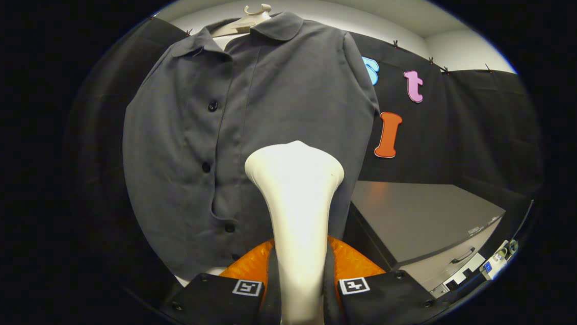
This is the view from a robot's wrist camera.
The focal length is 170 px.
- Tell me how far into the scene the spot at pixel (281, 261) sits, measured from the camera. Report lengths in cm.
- 9.8cm
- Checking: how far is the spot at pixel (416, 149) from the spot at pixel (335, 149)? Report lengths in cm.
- 110.2cm
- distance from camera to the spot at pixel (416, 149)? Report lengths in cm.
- 93.2cm
